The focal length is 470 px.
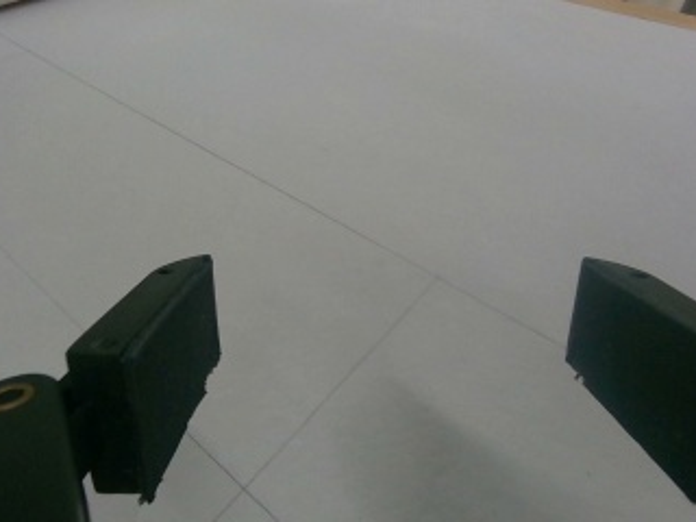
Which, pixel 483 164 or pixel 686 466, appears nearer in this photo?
pixel 686 466

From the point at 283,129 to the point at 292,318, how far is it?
0.117 metres

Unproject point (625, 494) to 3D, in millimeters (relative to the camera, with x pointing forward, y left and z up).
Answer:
(120, -71, -60)

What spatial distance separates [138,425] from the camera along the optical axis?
2.57 inches

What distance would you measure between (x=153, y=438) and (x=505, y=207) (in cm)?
16.4

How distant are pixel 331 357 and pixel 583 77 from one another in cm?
23.5

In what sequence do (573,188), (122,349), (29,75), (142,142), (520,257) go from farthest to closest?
(29,75)
(142,142)
(573,188)
(520,257)
(122,349)

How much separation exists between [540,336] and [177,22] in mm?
321

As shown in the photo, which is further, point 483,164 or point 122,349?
point 483,164

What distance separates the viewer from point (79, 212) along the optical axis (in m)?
0.196

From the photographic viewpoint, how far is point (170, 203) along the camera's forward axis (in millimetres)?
199

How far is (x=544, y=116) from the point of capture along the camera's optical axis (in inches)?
9.62

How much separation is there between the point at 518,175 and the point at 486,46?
0.135 m

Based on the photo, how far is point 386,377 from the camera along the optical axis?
0.143 metres

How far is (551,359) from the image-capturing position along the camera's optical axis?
147 mm

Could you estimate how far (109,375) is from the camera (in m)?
0.064

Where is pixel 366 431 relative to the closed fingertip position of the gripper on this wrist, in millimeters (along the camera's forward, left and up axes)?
(19, 4, -41)

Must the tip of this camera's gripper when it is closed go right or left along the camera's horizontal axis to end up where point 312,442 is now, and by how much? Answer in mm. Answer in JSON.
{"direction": "left", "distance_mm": 19}

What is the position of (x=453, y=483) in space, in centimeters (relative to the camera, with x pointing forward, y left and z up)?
(12.2, -2.7, -5.8)

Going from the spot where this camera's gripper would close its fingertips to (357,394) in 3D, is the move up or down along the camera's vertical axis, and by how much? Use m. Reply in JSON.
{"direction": "down", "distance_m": 0.033}

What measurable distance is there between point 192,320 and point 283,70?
0.756ft

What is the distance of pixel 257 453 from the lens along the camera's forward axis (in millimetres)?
128

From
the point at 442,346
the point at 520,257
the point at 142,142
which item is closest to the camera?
the point at 442,346

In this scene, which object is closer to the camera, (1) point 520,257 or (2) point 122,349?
(2) point 122,349

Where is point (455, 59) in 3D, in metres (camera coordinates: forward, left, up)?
(0.289, -0.066, 0.123)

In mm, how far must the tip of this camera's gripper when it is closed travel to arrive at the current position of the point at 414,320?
49

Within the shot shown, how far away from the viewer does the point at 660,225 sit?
188 millimetres
